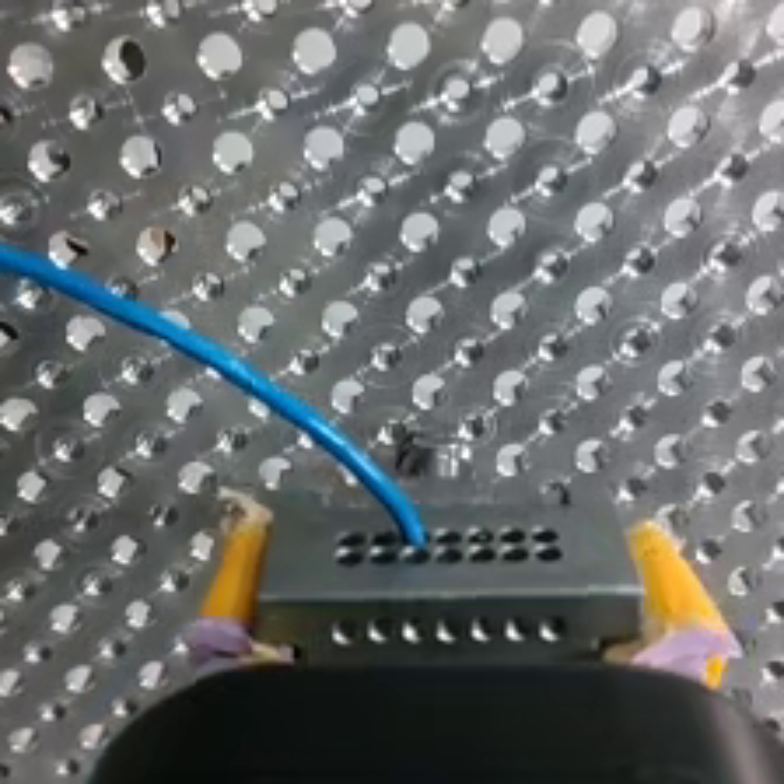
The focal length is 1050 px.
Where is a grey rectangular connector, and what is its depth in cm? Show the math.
Location: (463, 617)
Edges: (253, 581), (635, 581)
Apparent span = 635 − 253 = 382 px
True span ≈ 4.2 cm
Distance from the camera = focal length × true span / apparent span = 1050 × 4.2 / 382 = 11.5 cm
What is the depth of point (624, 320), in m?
0.250
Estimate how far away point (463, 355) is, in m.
0.253
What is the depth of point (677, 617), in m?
0.115
